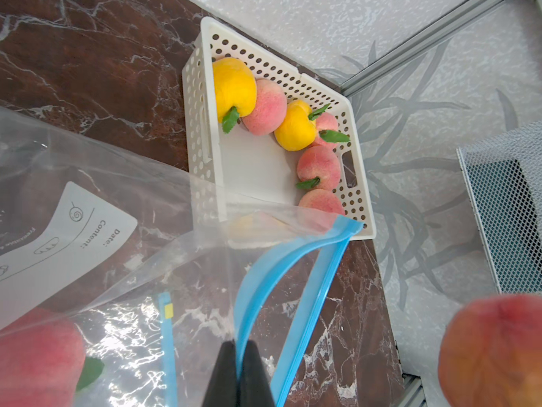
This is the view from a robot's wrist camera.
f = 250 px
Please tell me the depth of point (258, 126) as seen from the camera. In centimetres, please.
Close to 39.4 centimetres.
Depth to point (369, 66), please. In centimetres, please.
Maybe 73.2 centimetres.
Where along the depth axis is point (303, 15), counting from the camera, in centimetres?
Around 52.8 centimetres.
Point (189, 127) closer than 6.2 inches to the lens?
no
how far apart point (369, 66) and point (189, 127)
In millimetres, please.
roughly 601 millimetres
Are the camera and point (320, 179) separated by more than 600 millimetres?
no
